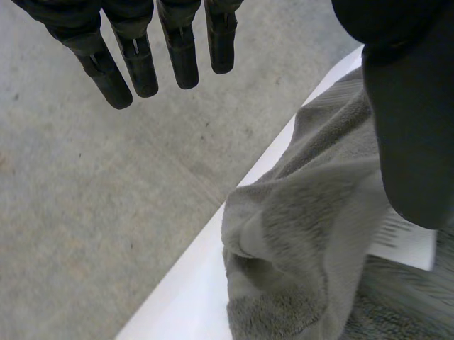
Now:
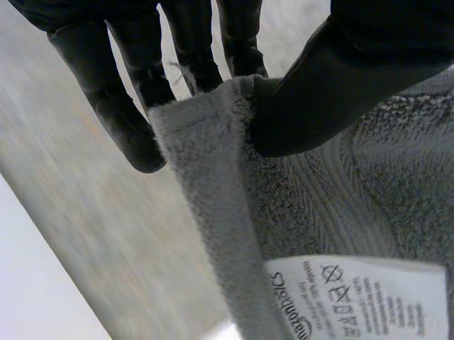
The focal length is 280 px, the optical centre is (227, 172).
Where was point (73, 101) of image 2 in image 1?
out of view
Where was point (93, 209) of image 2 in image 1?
out of view
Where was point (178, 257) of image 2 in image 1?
[42, 268]
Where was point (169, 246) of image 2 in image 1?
[27, 259]
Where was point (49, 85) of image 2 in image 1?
out of view
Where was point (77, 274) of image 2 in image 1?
out of view
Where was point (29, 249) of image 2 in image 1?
out of view
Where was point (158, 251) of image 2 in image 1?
[11, 270]
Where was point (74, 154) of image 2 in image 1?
out of view
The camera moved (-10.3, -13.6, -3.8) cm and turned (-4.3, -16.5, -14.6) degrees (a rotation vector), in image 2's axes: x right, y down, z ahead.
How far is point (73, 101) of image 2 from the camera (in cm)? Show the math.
Same point in image 1: out of view, so can't triangulate
Depth ≈ 65.0 cm
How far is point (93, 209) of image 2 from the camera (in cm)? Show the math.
Same point in image 1: out of view, so can't triangulate
Depth ≈ 64.3 cm
